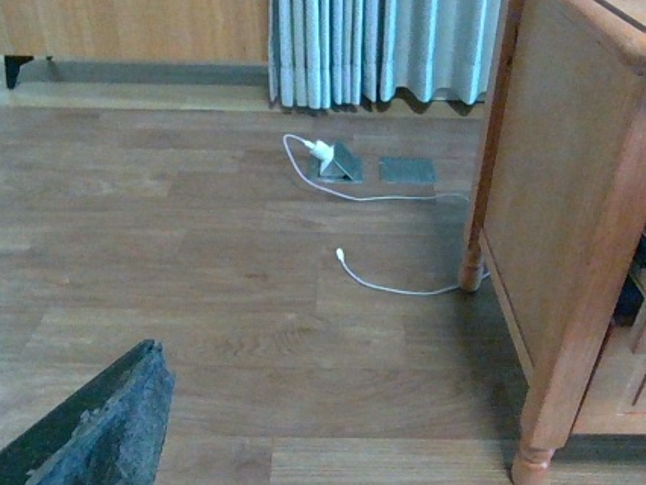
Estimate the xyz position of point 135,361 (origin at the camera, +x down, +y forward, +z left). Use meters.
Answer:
(0.018, 0.090, 0.027)

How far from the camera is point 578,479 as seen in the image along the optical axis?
67.9cm

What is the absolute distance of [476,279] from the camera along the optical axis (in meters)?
0.96

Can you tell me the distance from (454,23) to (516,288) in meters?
1.01

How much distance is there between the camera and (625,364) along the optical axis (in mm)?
534

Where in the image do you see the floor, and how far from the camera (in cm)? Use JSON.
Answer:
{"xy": [172, 311], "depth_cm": 93.5}

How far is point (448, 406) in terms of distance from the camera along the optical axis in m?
0.78

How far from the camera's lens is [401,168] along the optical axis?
1329 mm

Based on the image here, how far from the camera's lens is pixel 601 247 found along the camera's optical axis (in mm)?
460

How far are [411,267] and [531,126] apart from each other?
436 millimetres

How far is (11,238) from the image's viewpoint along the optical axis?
108.2 cm

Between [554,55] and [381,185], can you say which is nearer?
[554,55]

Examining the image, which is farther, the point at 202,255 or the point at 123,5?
the point at 123,5

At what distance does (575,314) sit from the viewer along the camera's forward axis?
501 mm

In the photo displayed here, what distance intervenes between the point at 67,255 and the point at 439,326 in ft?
2.08

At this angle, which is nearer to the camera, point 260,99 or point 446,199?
point 446,199

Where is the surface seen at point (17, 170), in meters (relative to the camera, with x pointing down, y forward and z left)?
(-0.149, 1.280, 0.632)

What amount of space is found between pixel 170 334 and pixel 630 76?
2.305 feet
